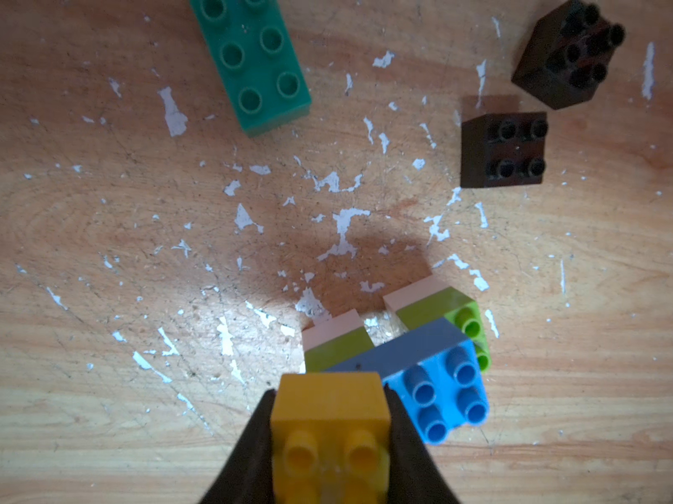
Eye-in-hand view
[request] From the camera's viewpoint, is the surface at <557, 135> closer in than the surface at <136, 75>?
A) Yes
B) No
[reply] B
[request] I'm wondering how far the surface at <557, 135> is from the surface at <175, 100>.
A) 277 millimeters
B) 193 millimeters
[reply] B
[request] Report the point-to-point distance between the surface at <327, 321> and the surface at <311, 152>.
A) 18 millimeters
B) 81 millimeters
C) 8 millimeters
D) 38 millimeters
[reply] B
[request] how far is the surface at <524, 42> from the surface at <136, 75> in real life
A) 552 millimeters
B) 105 millimeters
C) 183 millimeters
D) 318 millimeters
[reply] C
